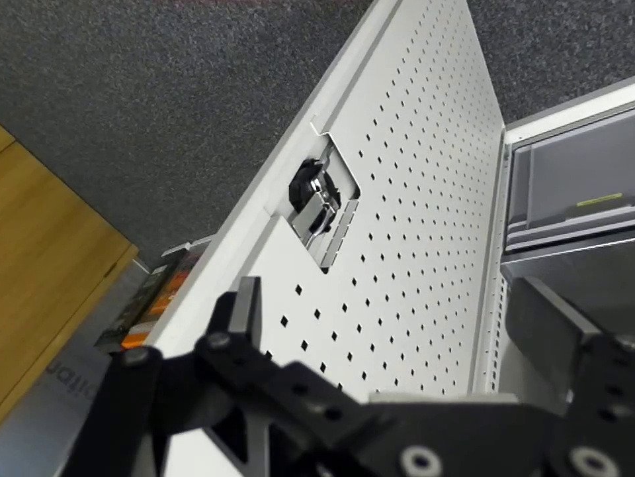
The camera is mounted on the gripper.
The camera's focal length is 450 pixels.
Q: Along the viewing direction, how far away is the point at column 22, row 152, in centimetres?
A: Around 239.5 centimetres.
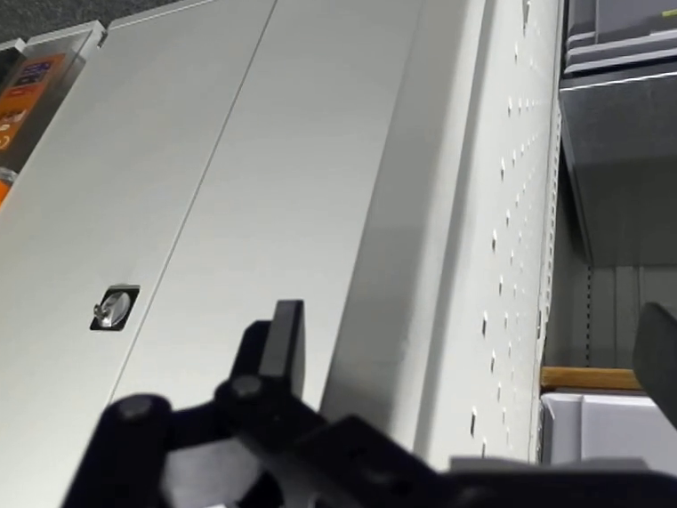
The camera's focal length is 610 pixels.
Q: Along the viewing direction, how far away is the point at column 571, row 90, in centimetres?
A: Around 103.0 centimetres.
